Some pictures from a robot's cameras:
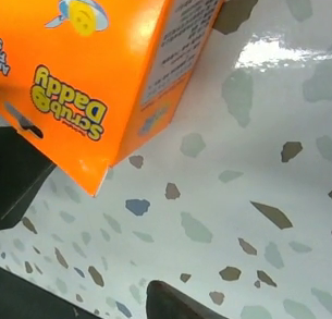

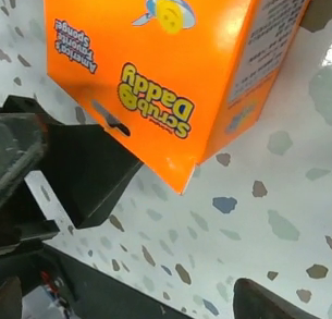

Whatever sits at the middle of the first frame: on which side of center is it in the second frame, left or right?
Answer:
right
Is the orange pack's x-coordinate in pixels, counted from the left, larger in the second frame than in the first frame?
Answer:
yes
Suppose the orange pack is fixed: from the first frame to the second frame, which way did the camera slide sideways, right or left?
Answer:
left
